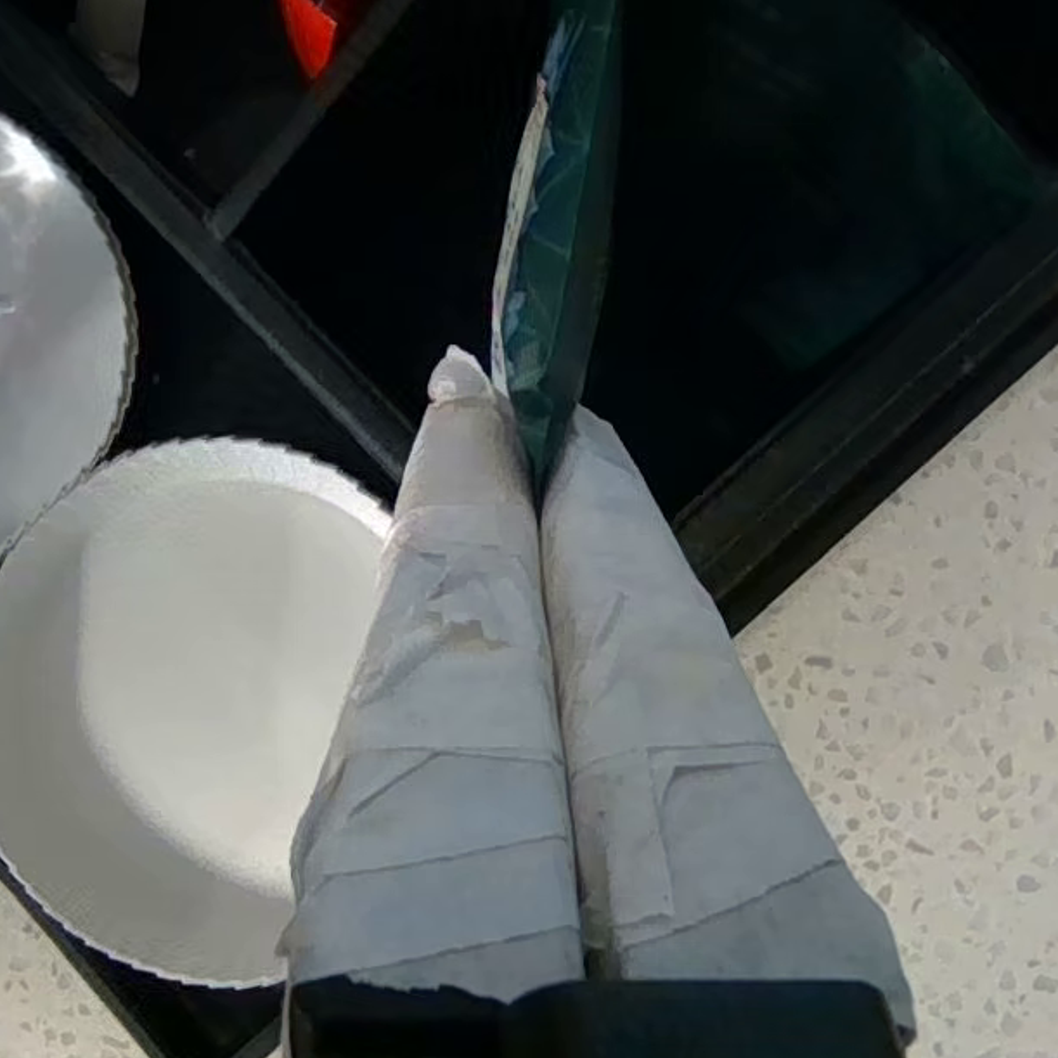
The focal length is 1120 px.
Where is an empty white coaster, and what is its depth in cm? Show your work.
Location: (149, 702)
Opposite edges: (90, 947), (216, 439)
Size in the image = √((216 − 90)² + (947 − 439)²) = 523 px
Physical size ≈ 10.0 cm
Depth = focal length × physical size ÷ size in the image = 1120 × 10.0 ÷ 523 = 21.4 cm
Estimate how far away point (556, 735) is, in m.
0.08
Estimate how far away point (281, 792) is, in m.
0.23
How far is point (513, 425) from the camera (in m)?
0.11
